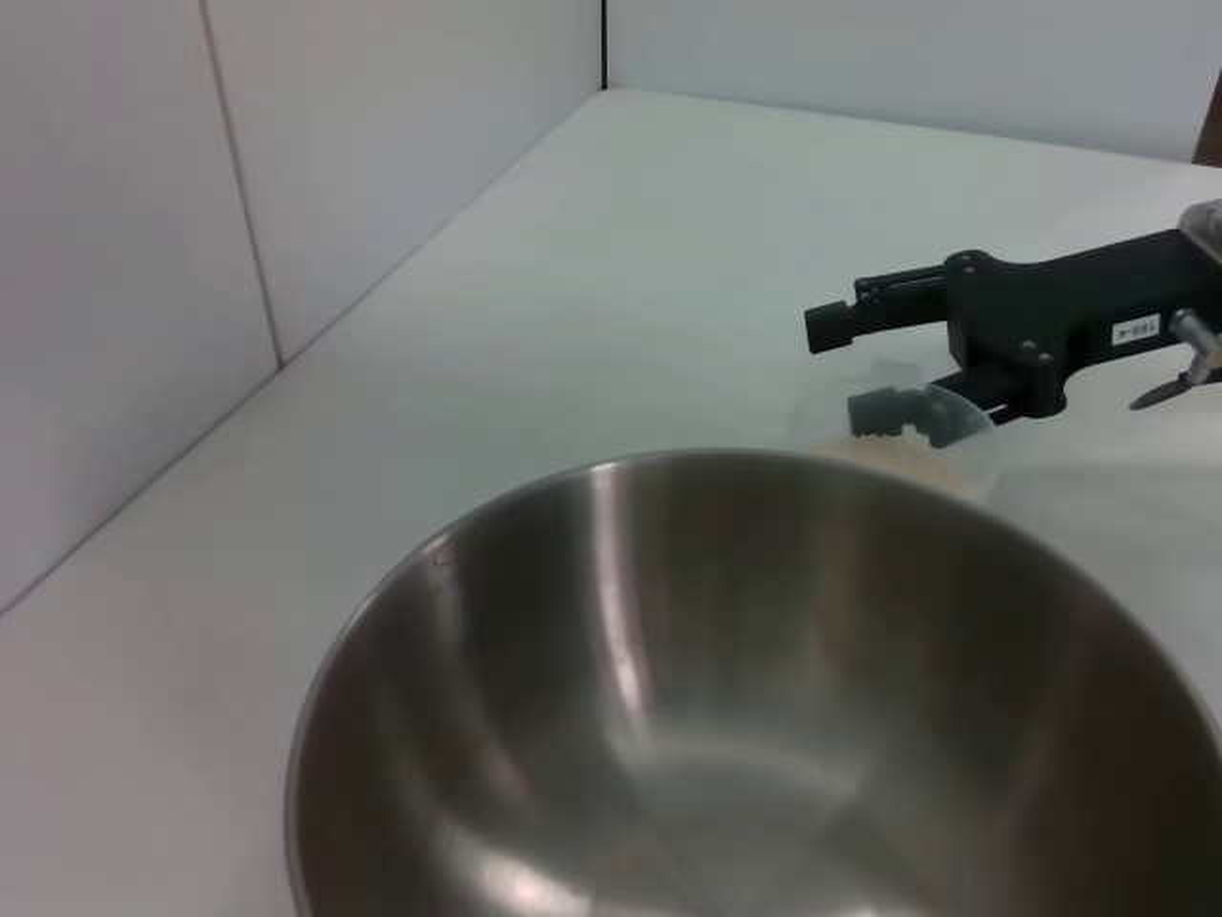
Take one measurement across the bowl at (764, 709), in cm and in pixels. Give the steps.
True size: about 22.8 cm
Opposite edges: (316, 683), (1186, 683)
Size in pixels = 1186 - 316 = 870 px
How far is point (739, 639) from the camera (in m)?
0.397
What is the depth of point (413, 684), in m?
0.338
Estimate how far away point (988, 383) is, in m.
0.427
